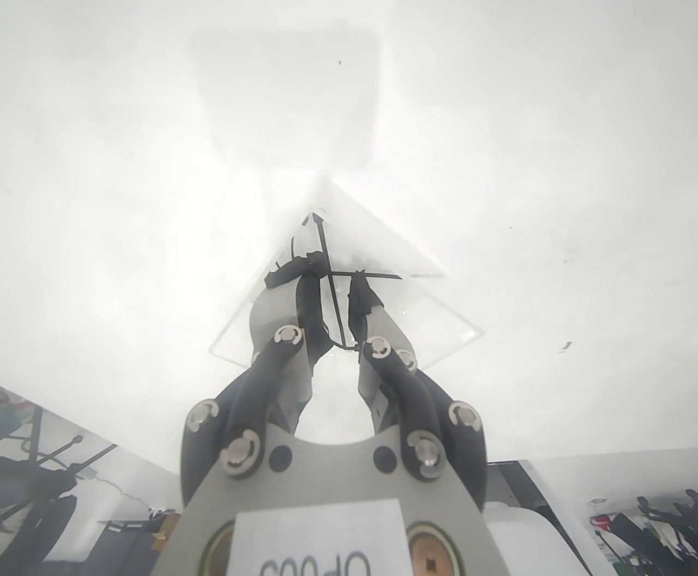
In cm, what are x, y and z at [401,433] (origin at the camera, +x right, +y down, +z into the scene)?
(1.7, 3.9, 6.4)

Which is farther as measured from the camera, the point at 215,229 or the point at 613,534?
the point at 613,534

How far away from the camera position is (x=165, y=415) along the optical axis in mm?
259

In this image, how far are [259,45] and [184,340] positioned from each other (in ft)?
0.603

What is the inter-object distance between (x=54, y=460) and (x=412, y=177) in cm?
325.7

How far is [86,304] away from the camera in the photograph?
0.168 meters

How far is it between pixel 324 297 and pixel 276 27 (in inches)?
4.77

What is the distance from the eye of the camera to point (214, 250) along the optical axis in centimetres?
13.9

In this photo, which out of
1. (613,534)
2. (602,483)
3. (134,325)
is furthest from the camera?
(613,534)

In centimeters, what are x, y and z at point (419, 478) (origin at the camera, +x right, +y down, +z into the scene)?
(1.9, 4.4, 5.6)

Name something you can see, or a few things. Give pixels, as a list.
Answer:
- zip tie (326, 256)

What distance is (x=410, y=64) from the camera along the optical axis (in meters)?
0.090

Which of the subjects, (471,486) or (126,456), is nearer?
(471,486)

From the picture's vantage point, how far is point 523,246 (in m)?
0.130

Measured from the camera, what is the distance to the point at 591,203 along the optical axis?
116mm

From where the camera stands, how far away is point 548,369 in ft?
0.612

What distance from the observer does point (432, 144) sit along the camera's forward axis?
10.5 centimetres

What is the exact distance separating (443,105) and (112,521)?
5.320 m
